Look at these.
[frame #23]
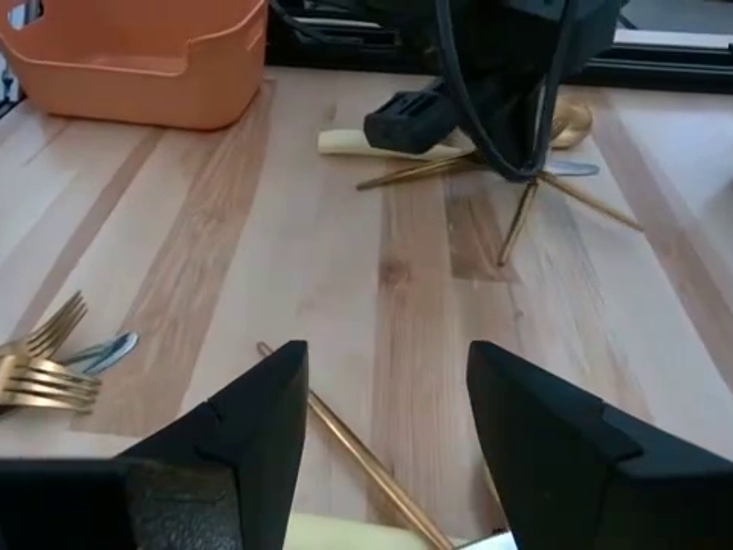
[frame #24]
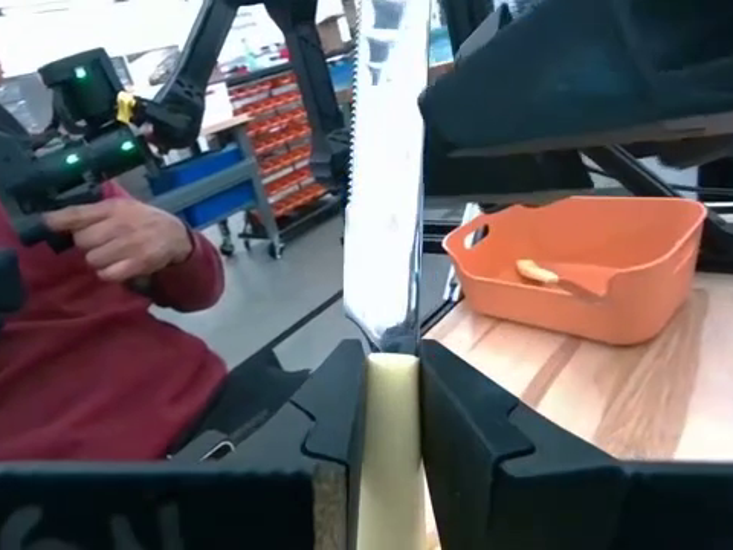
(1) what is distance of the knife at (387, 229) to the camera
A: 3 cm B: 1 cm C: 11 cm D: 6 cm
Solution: C
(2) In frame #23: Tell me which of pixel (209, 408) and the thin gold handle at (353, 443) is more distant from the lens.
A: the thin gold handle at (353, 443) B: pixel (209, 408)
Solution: A
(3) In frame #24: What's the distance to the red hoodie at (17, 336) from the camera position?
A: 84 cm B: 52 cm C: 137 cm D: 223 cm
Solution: B
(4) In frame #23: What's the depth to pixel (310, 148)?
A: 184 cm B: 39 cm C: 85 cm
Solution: B
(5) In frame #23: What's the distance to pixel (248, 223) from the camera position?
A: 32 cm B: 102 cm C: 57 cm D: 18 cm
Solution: A
